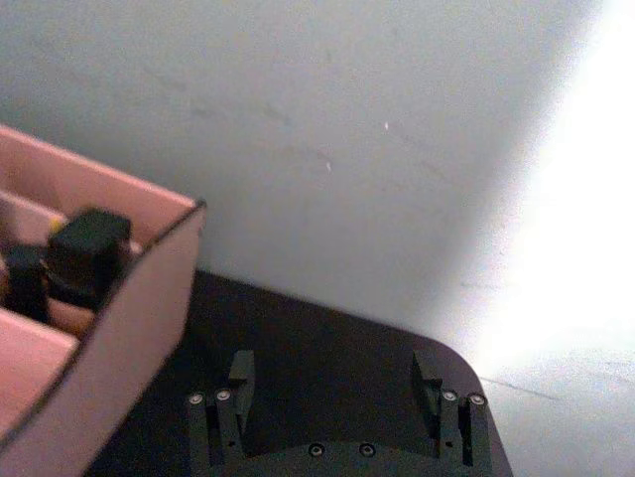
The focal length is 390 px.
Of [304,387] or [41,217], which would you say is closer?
[41,217]

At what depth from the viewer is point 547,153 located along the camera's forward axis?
1.114ft

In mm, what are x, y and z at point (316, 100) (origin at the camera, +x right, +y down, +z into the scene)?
(1, -117, 332)

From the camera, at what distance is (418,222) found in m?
0.382

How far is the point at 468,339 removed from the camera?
0.453m

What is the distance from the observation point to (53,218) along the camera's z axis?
0.757 ft

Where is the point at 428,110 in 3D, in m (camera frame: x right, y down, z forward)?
(0.095, -0.108, 0.329)

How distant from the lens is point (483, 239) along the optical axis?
387mm

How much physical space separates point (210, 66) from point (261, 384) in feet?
0.880

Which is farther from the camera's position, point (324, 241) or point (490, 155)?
point (324, 241)

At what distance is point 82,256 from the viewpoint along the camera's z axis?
0.616ft

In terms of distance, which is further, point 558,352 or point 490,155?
point 558,352

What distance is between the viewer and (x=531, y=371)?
1.553 feet

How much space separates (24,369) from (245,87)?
25.2cm

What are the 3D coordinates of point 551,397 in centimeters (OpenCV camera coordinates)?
(30.1, 20.2, 49.3)

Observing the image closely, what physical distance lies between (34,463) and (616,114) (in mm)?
451

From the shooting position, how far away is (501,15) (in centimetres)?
29.0

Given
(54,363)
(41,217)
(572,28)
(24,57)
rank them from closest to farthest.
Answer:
(54,363) < (41,217) < (572,28) < (24,57)

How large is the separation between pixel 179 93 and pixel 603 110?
0.357 metres

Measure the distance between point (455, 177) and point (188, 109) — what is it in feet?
0.814

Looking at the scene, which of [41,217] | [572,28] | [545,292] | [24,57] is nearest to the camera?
[41,217]

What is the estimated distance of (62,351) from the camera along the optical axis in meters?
0.188

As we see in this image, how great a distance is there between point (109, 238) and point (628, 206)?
42.8cm
